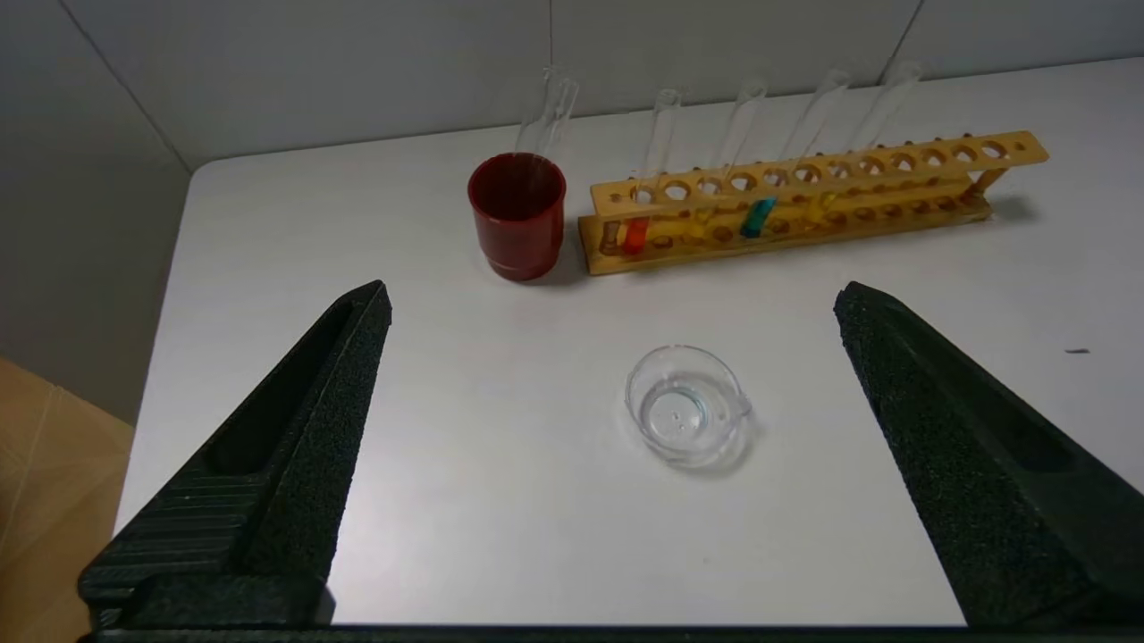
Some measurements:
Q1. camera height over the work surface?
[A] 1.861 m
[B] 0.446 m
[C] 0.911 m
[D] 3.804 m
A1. B

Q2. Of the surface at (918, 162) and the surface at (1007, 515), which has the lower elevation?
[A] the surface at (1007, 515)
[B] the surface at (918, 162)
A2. B

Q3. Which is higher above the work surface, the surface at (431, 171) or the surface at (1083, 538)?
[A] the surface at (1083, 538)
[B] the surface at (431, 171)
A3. A

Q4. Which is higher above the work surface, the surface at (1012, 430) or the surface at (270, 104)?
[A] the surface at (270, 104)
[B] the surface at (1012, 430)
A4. B

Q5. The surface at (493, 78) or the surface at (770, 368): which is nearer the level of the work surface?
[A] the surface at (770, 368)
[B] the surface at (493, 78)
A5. A

